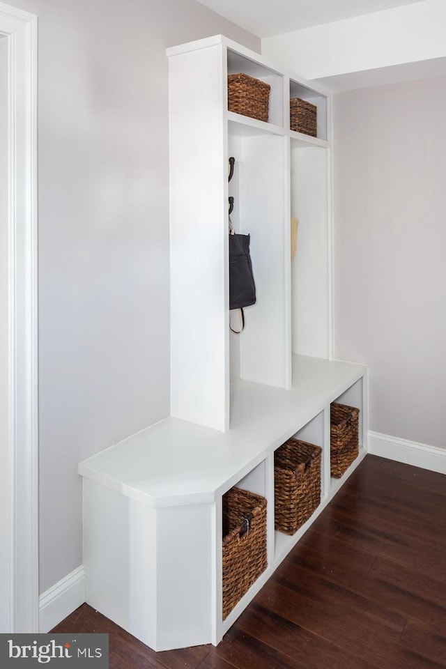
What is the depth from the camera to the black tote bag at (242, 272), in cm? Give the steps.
Opposite edges: (242, 234), (242, 309)
Real size parallel to the image plane ≈ 36.3 cm
Size in the image = 309 - 234 = 75 px
Focal length ≈ 510 px
Depth = focal length × real size / size in the image = 510 × 36.3 / 75 = 246.8 cm
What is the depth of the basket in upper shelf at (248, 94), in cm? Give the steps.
Opposite edges: (248, 75), (248, 117)
Real size parallel to the image plane ≈ 18.4 cm
Size in the image = 117 - 75 = 42 px
Depth = focal length × real size / size in the image = 510 × 18.4 / 42 = 223.4 cm
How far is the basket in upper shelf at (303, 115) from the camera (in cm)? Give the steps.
Opposite edges: (303, 100), (303, 134)
Real size parallel to the image plane ≈ 18.9 cm
Size in the image = 134 - 100 = 34 px
Depth = focal length × real size / size in the image = 510 × 18.9 / 34 = 283.5 cm
